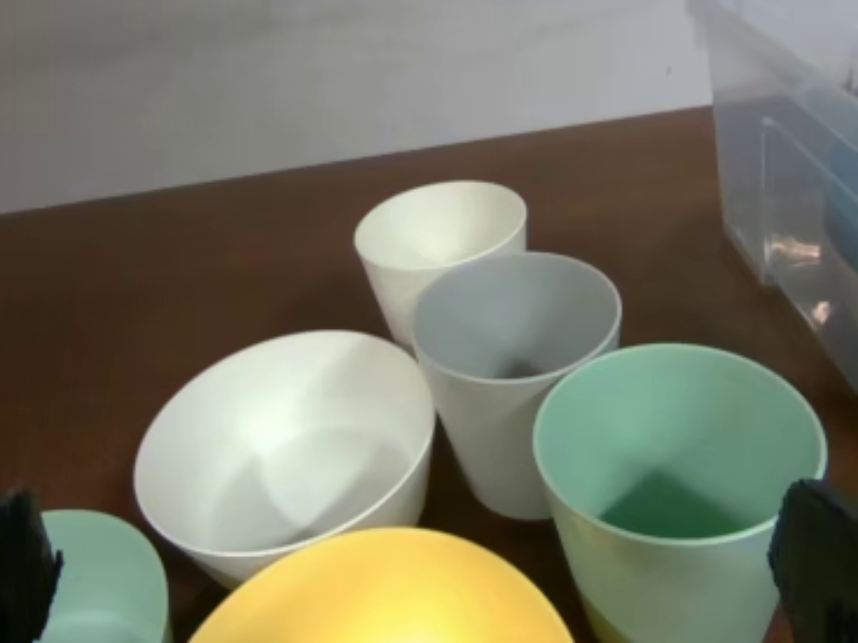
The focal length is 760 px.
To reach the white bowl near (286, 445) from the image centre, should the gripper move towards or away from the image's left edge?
towards
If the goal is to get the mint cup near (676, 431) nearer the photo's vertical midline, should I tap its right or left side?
right
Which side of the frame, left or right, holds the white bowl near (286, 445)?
left
